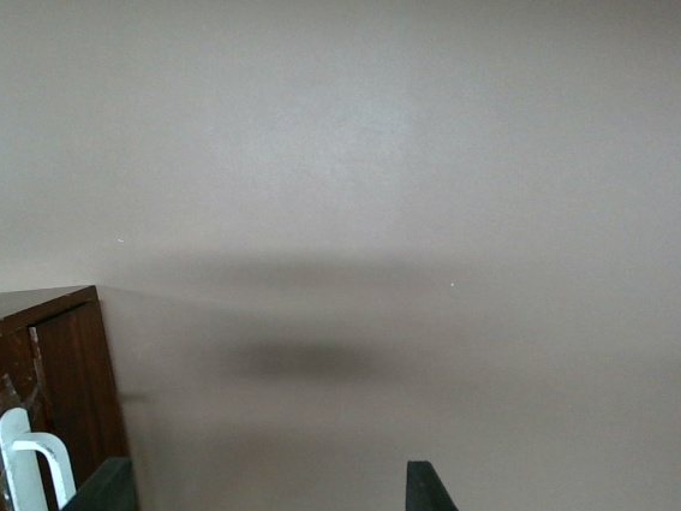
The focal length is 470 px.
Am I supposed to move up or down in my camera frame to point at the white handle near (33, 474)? Down, in the image.
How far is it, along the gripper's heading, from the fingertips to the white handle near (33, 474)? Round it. Around 0.17m to go.
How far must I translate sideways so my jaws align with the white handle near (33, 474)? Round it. Roughly 0.19m to the left.
